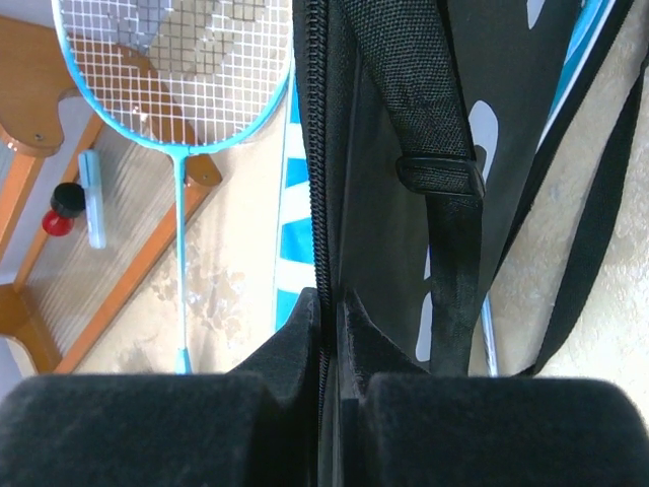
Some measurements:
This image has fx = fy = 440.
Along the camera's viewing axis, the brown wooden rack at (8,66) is 0.350 m out.
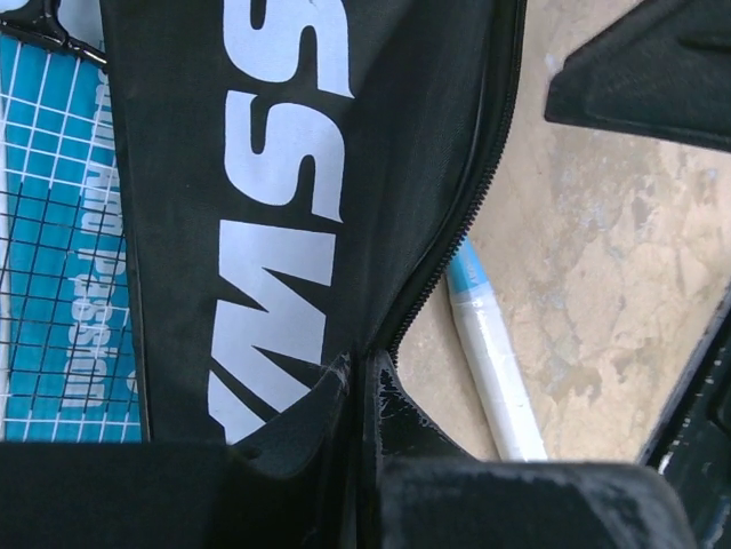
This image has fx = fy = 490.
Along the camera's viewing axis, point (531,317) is 0.294 m out.
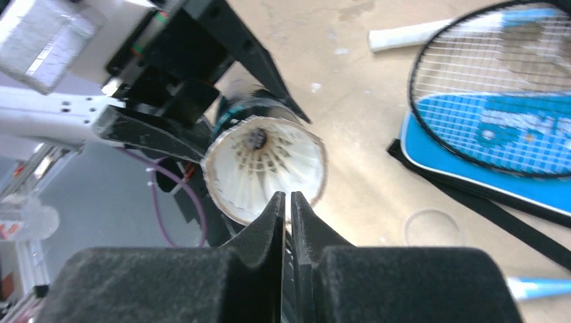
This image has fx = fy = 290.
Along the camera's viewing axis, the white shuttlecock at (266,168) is 0.198 m out.
